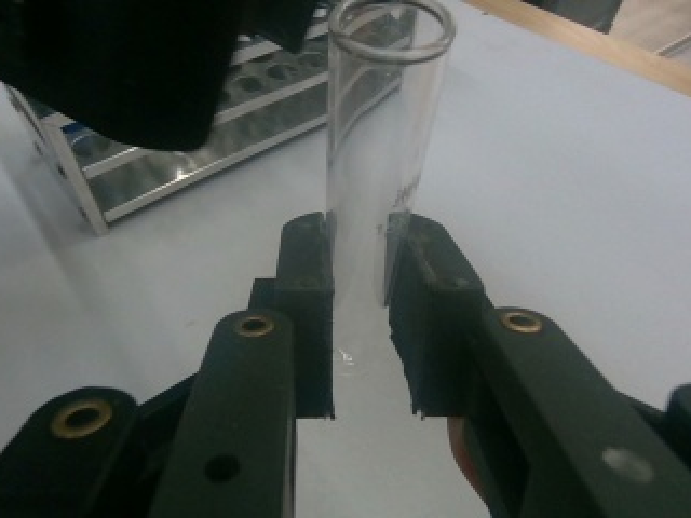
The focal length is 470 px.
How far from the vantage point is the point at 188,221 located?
0.25 meters

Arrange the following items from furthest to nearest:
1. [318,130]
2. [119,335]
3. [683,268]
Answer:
[318,130], [683,268], [119,335]

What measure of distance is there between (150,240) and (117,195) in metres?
0.03

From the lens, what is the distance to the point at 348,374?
20.0 centimetres

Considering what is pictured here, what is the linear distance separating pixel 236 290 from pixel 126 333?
0.05m

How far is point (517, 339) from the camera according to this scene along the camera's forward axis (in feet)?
0.23

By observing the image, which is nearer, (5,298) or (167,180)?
(5,298)

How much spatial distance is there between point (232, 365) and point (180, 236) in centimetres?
19.9

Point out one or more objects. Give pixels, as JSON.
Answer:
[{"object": "metal rack", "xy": [199, 156]}]

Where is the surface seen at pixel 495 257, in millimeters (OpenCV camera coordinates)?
(78, -1, 250)

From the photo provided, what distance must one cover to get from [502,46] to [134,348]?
375 mm

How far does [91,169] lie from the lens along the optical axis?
21.9cm

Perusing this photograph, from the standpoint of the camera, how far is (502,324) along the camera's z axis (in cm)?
7.4

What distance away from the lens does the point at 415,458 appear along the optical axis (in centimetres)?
18.1

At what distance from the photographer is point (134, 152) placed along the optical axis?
0.23m

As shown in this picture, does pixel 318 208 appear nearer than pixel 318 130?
Yes

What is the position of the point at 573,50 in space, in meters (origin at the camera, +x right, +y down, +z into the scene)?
(0.194, -0.178, 0.407)

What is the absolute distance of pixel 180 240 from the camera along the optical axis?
9.64 inches
